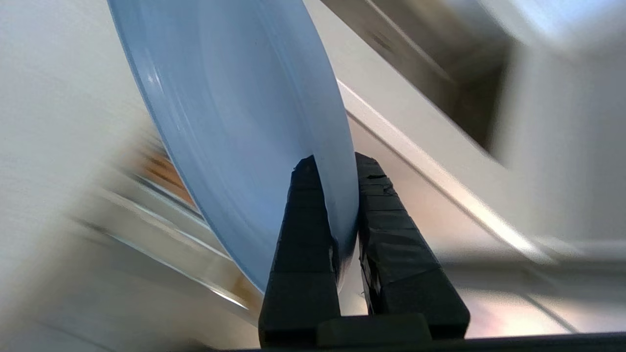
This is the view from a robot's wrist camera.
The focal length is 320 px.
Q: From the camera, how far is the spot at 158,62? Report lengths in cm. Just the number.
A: 20.5
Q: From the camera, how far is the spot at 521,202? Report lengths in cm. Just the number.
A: 65.6
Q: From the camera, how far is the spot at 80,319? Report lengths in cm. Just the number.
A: 92.3
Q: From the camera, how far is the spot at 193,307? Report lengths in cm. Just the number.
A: 106.2
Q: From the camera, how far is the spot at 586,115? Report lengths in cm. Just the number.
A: 66.4
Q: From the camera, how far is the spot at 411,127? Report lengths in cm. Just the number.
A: 55.7
